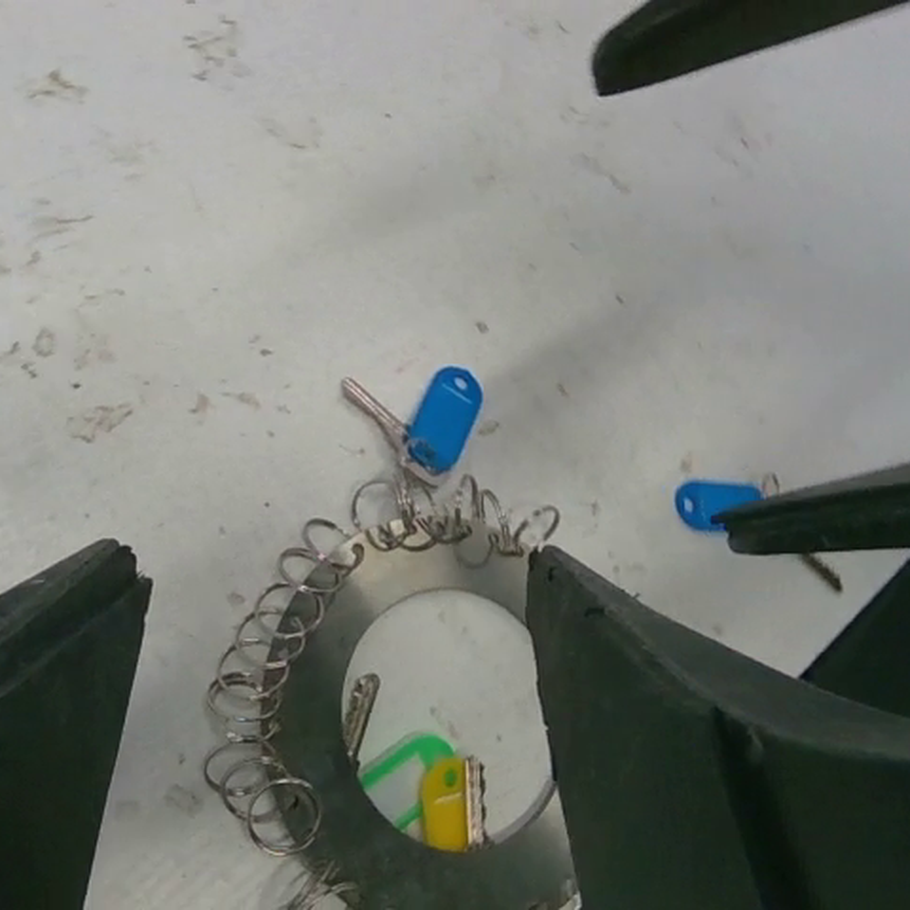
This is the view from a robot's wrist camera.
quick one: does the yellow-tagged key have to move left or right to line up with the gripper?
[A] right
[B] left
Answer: B
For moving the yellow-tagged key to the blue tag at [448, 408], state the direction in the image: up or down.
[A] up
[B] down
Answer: A
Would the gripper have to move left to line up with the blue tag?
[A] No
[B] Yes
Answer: A
